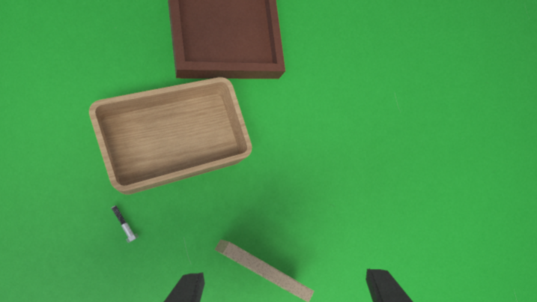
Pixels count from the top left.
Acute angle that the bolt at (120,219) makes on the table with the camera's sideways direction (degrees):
59
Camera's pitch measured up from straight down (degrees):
21
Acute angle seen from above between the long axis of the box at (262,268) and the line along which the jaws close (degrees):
32
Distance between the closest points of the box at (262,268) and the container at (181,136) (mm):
47
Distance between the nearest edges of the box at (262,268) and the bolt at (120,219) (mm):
50
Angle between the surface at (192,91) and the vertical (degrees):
1
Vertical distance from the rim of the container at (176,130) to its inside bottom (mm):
23
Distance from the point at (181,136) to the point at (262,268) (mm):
104
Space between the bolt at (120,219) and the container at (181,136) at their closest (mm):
8
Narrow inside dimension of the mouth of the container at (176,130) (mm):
49
